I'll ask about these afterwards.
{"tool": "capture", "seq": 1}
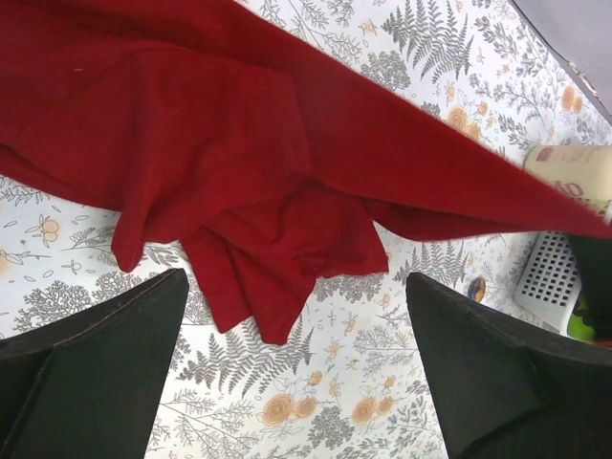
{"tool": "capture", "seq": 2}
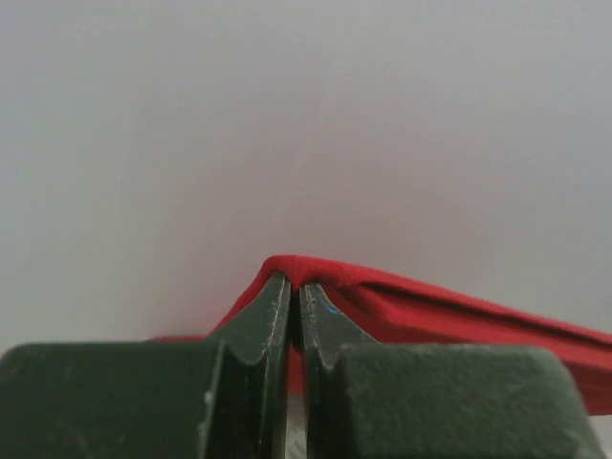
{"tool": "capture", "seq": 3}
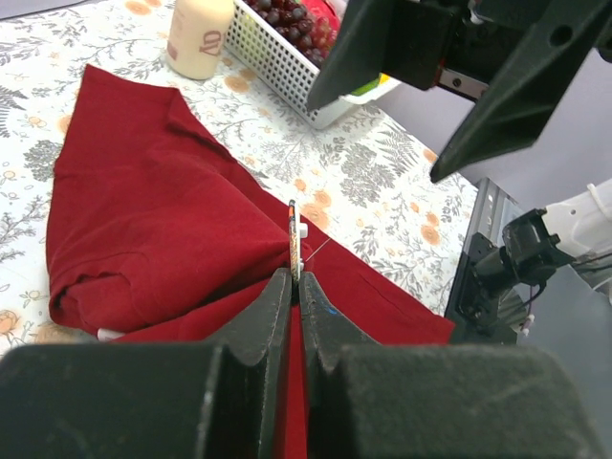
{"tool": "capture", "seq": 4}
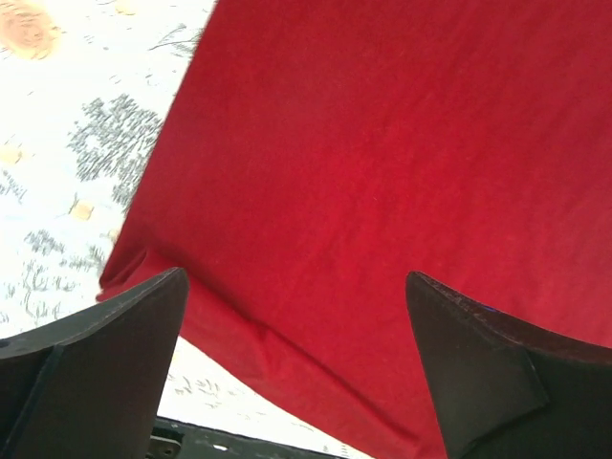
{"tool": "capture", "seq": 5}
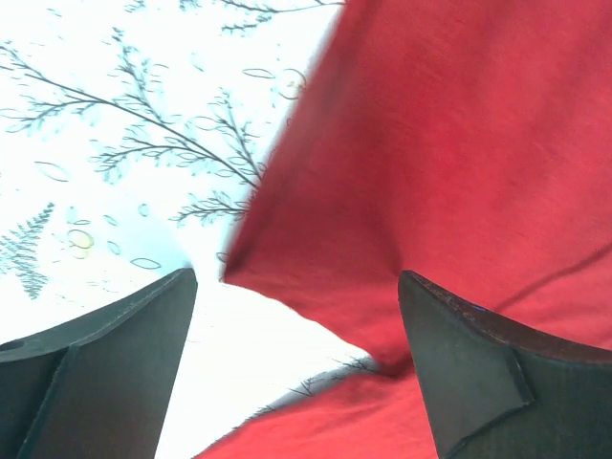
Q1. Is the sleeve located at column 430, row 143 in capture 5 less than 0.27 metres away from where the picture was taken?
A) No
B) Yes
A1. B)

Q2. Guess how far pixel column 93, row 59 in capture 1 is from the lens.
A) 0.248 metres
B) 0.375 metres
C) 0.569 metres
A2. A)

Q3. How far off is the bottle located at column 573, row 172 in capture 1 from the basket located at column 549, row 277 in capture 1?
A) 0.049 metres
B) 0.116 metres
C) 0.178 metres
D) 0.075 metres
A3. C)

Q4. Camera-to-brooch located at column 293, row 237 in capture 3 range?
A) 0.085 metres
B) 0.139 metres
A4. B)

